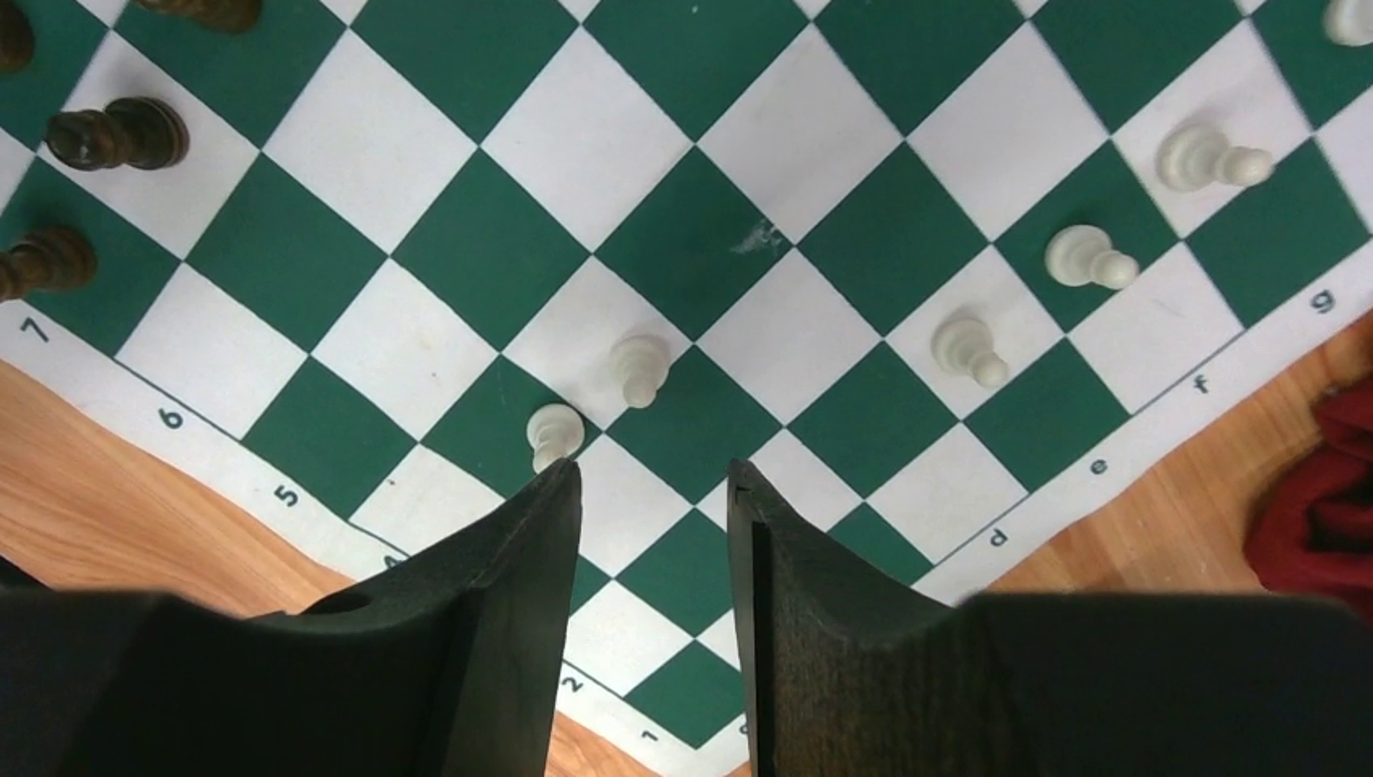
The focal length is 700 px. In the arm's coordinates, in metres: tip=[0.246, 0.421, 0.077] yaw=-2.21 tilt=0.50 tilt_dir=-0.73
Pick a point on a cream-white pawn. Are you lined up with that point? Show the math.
Cream-white pawn: pixel (641, 356)
Spot straight below the gripper: (650, 400)
Error right in the image ≈ -0.002 m
Error up in the image ≈ 0.011 m
Image right, in the arm's axes = (cos(yaw), sin(yaw)) = (cos(-2.21), sin(-2.21)) = (-0.597, -0.803)
Image up, in the arm's axes = (-sin(yaw), cos(yaw)) = (0.803, -0.597)
Move = error right × image right + error up × image up = -0.002 × (-0.597, -0.803) + 0.011 × (0.803, -0.597) = (0.010, -0.005) m
New position = tip + move = (0.246, 0.421) + (0.010, -0.005) = (0.256, 0.416) m
Length of the move = √(0.010² + (-0.005)²) = 0.011 m
Lined up (within 0.02 m)? 0.011 < 0.02, so yes
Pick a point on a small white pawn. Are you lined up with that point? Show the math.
Small white pawn: pixel (960, 347)
Spot straight below the gripper: (650, 400)
Error right in the image ≈ 0.082 m
Error up in the image ≈ 0.015 m
Image right, in the arm's axes = (cos(yaw), sin(yaw)) = (cos(-2.21), sin(-2.21)) = (-0.597, -0.803)
Image up, in the arm's axes = (-sin(yaw), cos(yaw)) = (0.803, -0.597)
Move = error right × image right + error up × image up = 0.082 × (-0.597, -0.803) + 0.015 × (0.803, -0.597) = (-0.037, -0.075) m
New position = tip + move = (0.246, 0.421) + (-0.037, -0.075) = (0.209, 0.346) m
Length of the move = √((-0.037)² + (-0.075)²) = 0.084 m
Lined up (within 0.02 m)? 0.084 ≥ 0.02, so no
